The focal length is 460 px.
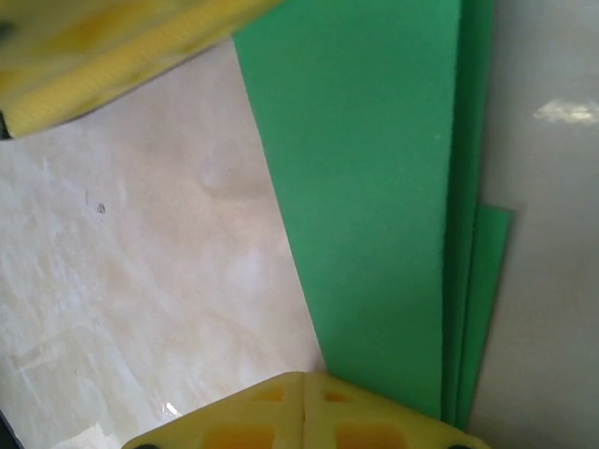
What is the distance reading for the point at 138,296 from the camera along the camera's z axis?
140mm

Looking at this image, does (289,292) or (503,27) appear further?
(289,292)

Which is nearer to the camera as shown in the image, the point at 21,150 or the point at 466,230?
the point at 466,230

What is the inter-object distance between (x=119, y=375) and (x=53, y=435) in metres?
0.100

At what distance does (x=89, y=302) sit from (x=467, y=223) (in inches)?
5.69

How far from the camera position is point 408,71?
65 mm

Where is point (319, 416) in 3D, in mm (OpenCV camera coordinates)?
(3, 30, 71)

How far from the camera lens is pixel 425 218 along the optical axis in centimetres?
6.8

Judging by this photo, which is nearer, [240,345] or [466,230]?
[466,230]

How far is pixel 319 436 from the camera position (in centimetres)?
6.6

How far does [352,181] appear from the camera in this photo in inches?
3.00

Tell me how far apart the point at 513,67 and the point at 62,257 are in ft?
0.558

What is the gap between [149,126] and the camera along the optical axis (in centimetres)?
12.1

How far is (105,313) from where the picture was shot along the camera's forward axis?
158mm

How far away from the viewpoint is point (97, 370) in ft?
0.561

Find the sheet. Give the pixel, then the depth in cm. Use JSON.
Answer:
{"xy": [374, 170], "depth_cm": 7.3}

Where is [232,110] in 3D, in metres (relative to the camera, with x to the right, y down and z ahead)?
(-0.014, -0.024, 0.098)

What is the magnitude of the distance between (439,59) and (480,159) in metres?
0.015
